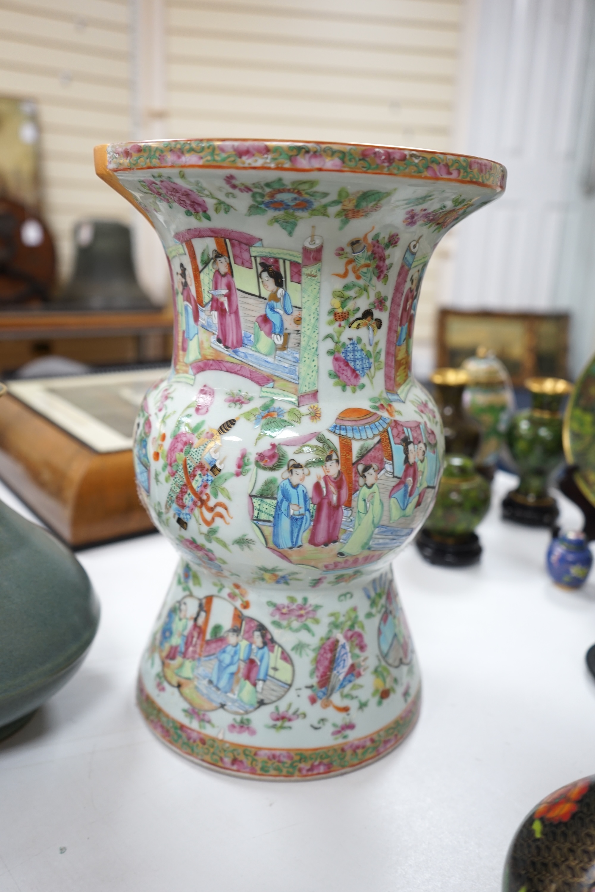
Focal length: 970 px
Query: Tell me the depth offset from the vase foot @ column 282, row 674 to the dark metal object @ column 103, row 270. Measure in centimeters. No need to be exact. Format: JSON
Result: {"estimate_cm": 160}
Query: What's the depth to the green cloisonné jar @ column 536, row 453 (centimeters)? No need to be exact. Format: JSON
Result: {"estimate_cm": 96}
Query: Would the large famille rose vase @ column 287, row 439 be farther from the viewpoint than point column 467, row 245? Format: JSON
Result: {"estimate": false}
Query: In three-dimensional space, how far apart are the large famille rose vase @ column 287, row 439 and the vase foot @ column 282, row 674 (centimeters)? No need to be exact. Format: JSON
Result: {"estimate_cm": 15}
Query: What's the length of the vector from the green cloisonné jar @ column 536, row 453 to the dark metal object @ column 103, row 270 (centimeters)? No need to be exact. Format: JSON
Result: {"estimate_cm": 146}
